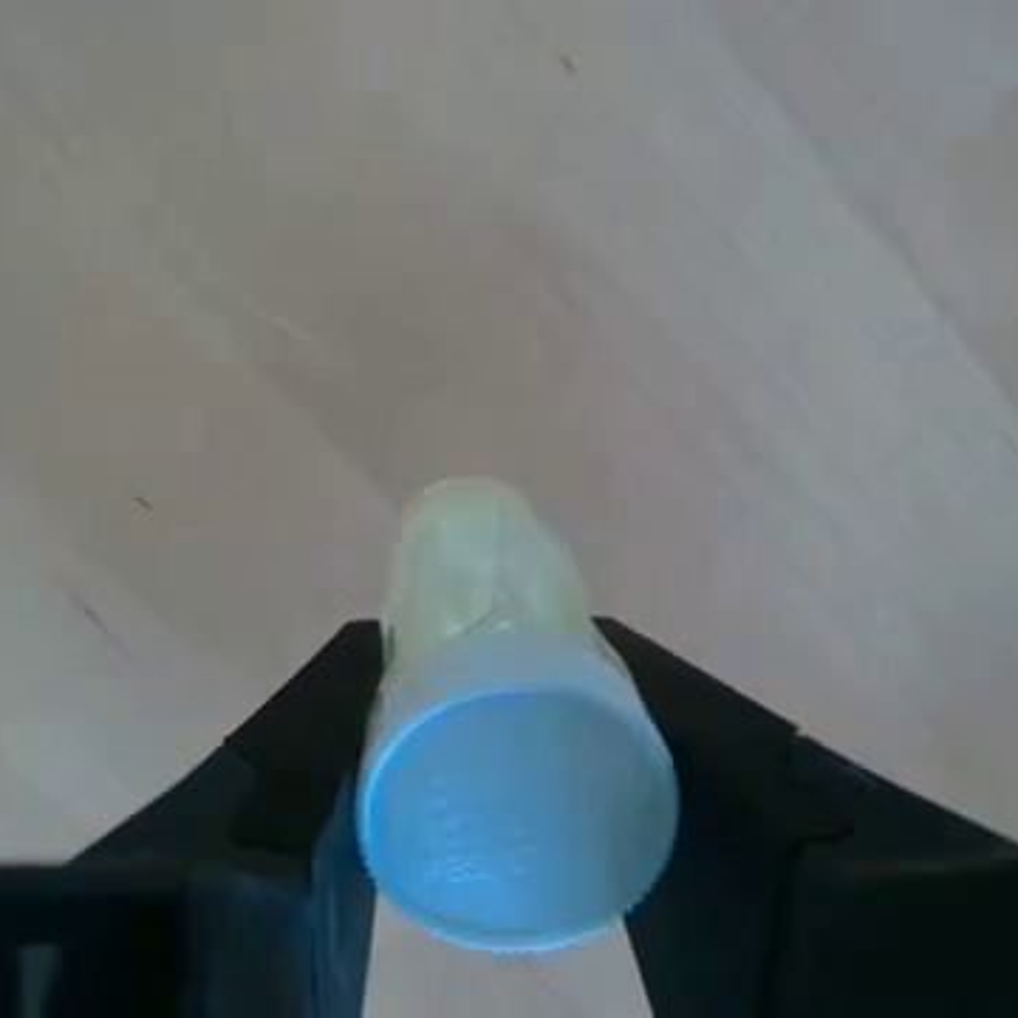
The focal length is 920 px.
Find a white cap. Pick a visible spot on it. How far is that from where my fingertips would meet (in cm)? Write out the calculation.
Where the fingertips would meet: at (490, 658), depth: about 10.9 cm
White cap: at (518, 807), depth: about 7.0 cm
Forward = object depth - fingertip depth = 7.0 - 10.9 = -3.9 cm
Right of the fingertips: about -0.2 cm
Down from the fingertips: about 0.5 cm
Total distance = sqrt(forward^2 + right^2 + down^2) = sqrt((-3.9)^2 + (-0.2)^2 + 0.5^2) = 3.9 cm
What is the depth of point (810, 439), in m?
0.16
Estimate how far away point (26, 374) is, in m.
0.17
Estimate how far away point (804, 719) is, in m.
0.18
